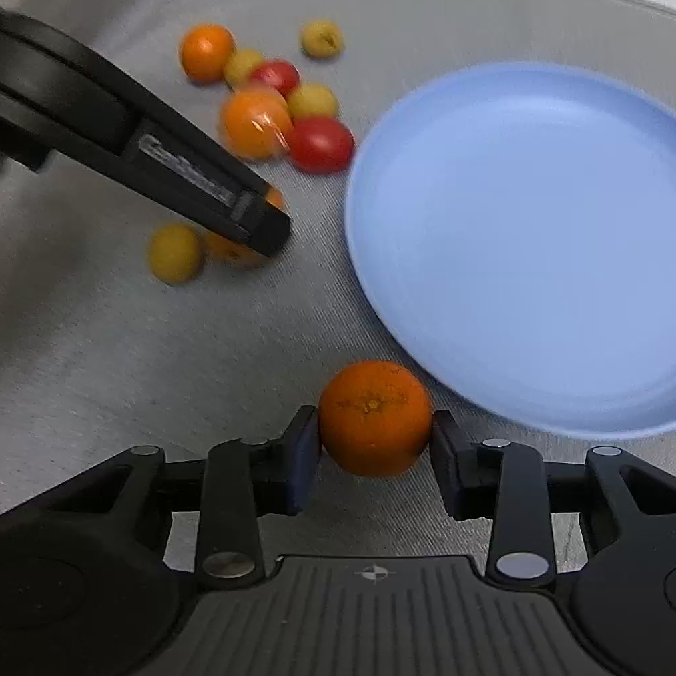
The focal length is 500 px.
If this picture were projected onto a translucent screen, which side would the blue plate at (549, 239) be on for someone watching from behind it: right or left?
left
Hit the grey cloth at (56, 357) sideways toward the farthest side edge of the frame. Which way is that, left or right?
right
Say someone nudges the grey cloth at (56, 357) straight away from the middle of the picture. Would it slide left or right?
left
